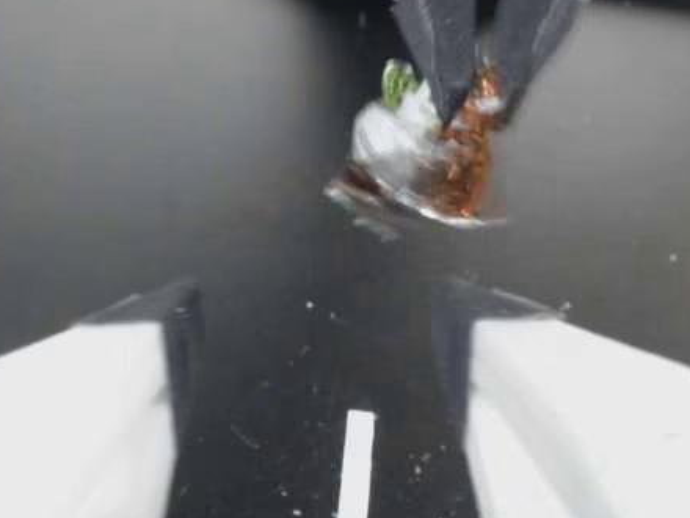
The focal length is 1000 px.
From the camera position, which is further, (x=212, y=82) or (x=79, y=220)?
(x=212, y=82)

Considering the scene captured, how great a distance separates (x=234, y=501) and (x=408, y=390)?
0.249 feet

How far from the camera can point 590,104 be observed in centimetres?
49.5

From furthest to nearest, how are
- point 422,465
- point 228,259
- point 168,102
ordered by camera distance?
point 168,102
point 228,259
point 422,465

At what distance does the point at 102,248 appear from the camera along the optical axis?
389mm

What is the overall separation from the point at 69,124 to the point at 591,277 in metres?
0.233

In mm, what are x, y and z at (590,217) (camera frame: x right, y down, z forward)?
(106, -18, 435)

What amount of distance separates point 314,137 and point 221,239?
3.10 inches

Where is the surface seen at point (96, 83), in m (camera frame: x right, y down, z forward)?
(-0.115, -0.081, 0.462)

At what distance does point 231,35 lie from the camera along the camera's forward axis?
0.502m

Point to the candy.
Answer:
[424,156]

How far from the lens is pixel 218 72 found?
478 millimetres

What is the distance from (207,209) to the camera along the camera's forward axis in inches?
16.19

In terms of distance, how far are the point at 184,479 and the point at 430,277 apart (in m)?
0.132

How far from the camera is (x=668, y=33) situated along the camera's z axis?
551mm

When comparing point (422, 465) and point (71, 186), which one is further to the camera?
point (71, 186)

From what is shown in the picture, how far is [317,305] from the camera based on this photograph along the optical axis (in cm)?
38.2

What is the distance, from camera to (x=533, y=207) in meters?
0.436
